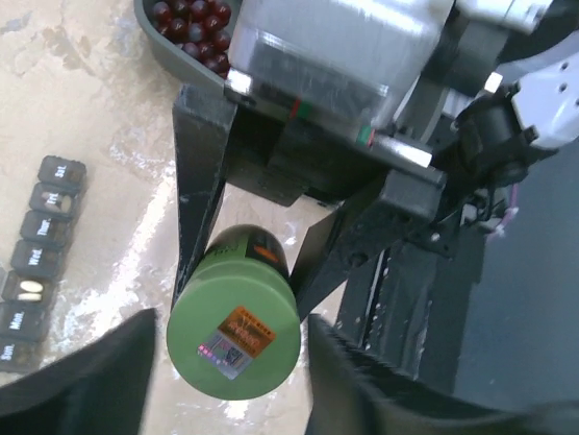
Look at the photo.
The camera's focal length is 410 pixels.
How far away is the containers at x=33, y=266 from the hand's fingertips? 28.0 centimeters
